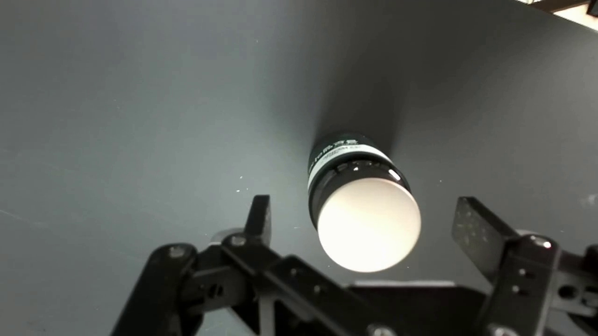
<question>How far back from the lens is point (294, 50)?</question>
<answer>26.7 centimetres</answer>
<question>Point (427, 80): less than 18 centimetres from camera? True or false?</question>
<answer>false</answer>
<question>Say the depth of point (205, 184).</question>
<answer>30.0 centimetres</answer>
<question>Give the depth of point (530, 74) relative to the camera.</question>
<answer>27.0 centimetres</answer>
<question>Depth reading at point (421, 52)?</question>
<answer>26.7 centimetres</answer>
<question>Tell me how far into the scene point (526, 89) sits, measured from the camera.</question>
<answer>27.3 centimetres</answer>
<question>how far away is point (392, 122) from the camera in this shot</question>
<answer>28.2 centimetres</answer>
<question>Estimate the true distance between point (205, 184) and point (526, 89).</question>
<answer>27.5 centimetres</answer>
